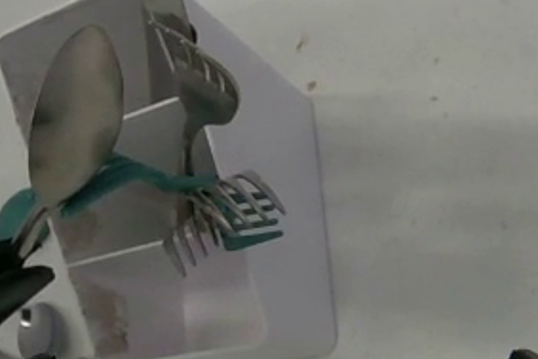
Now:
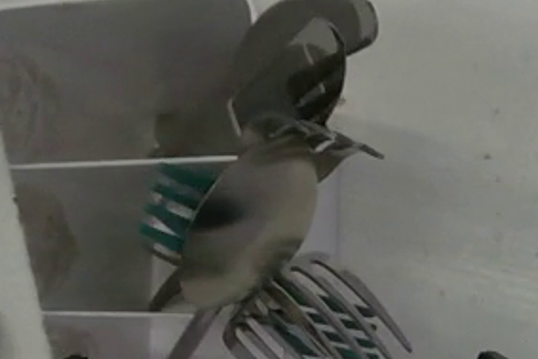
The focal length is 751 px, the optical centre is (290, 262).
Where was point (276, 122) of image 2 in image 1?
[160, 33]
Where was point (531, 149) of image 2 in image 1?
[470, 83]
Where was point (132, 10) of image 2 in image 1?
[91, 10]
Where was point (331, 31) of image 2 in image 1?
out of view
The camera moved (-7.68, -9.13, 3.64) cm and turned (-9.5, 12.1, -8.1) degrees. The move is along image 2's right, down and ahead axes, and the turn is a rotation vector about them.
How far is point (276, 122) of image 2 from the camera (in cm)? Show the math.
Same point in image 1: (160, 33)
Lens distortion: small
Corrected for the turn = (160, 33) rotated by (9.5, -12.1, 8.1) degrees = (20, -162)
Disparity in y = -162 − 122 = -284 px
Pixels from centre = -162 − 262 = -424 px
Depth = (focal length × move down − pixels from centre × move ahead) / disparity = (751 × (-9.13) − (-424) × 3.64) / (-284) = (-6856.63 − (-1543.36)) / (-284) = -5313.27 / (-284) = 18.7 cm
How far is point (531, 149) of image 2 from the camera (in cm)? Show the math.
Same point in image 1: (470, 83)
Lens distortion: small
Corrected for the turn = (470, 83) rotated by (9.5, -12.1, 8.1) degrees = (346, -30)
Disparity in x = 346 − 531 = -185 px
Pixels from centre = 346 − 290 = 56 px
Depth = (focal length × move right − pixels from centre × move ahead) / disparity = (751 × (-7.68) − 56 × 3.64) / (-185) = (-5767.68 − 203.84) / (-185) = -5971.52 / (-185) = 32.3 cm
